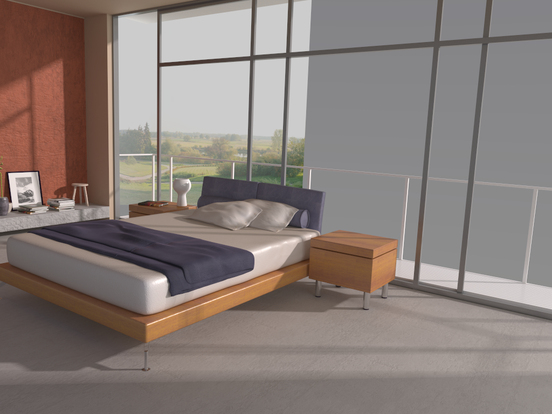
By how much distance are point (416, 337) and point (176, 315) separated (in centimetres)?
184

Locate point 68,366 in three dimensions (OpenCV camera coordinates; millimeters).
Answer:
(-1313, 1010, 3021)

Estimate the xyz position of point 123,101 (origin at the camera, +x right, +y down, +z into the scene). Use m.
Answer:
(-7.40, -5.10, 23.14)

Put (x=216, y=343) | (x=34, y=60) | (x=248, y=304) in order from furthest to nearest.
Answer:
(x=34, y=60)
(x=248, y=304)
(x=216, y=343)

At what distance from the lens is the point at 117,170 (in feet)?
24.7

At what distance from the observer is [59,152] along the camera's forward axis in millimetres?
7347

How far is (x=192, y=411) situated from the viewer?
260 cm

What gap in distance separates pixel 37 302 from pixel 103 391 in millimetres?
1699

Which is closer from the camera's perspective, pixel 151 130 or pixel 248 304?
pixel 248 304

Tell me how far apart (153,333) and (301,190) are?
96.8 inches

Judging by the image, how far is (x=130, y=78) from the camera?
908 inches

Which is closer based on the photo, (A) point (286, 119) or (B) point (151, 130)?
(A) point (286, 119)

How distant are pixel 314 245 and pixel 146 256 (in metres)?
1.59

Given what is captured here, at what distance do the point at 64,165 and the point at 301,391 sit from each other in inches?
236

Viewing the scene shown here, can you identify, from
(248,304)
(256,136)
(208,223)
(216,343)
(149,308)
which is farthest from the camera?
(256,136)

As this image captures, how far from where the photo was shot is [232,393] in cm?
279

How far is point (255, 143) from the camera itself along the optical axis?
25128mm

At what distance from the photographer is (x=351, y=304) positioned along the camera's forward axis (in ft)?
14.3

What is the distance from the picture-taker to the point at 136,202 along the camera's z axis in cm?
2406

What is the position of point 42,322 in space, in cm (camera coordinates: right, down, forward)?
(-180, 89, 369)

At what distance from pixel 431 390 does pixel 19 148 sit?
20.9ft

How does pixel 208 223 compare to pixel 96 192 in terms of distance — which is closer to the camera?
pixel 208 223

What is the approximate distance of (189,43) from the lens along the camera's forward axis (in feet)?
77.1
